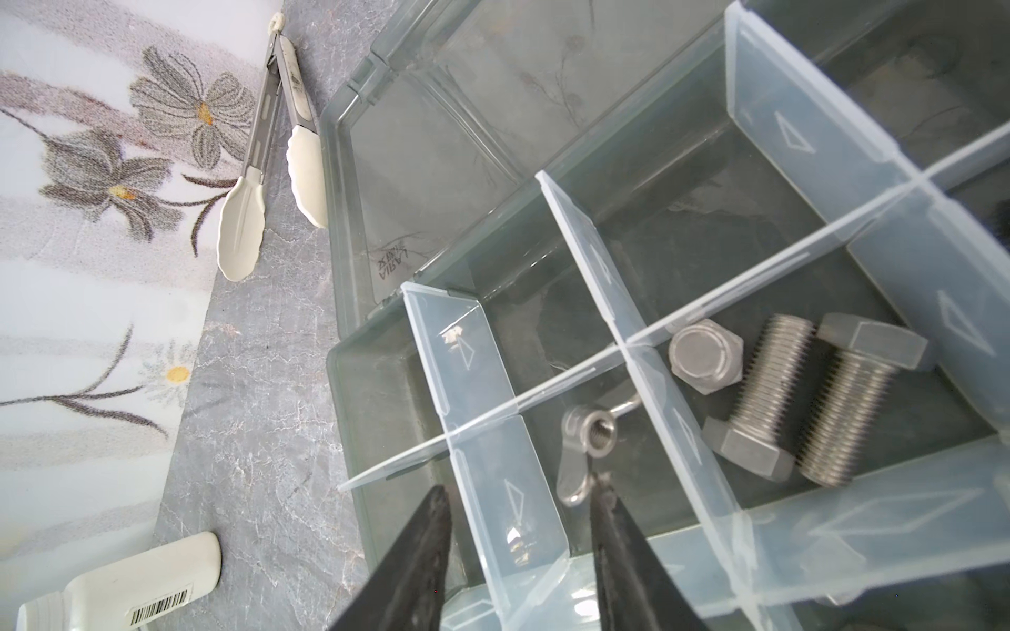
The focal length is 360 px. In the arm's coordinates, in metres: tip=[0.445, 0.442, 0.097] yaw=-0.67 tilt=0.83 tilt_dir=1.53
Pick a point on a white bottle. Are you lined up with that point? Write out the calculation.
White bottle: at (117, 597)
Where the gripper would land if lowered vertically: (596, 458)
Gap right in the image ≈ -0.368 m
Gap up in the image ≈ -0.126 m
Image right, in the arm's axes = (cos(yaw), sin(yaw)) = (cos(-0.67), sin(-0.67)) = (0.784, -0.621)
Image up, in the arm's axes = (-sin(yaw), cos(yaw)) = (0.621, 0.784)
Move = gap right · image right + gap up · image up = -0.368 · (0.784, -0.621) + (-0.126) · (0.621, 0.784) = (-0.367, 0.130) m
Target = tip + move = (0.445, 0.442) + (-0.367, 0.130) = (0.078, 0.572) m
Length of the move = √((-0.367)² + 0.130²) = 0.389 m
Lined up (within 0.02 m)? 0.389 ≥ 0.02, so no
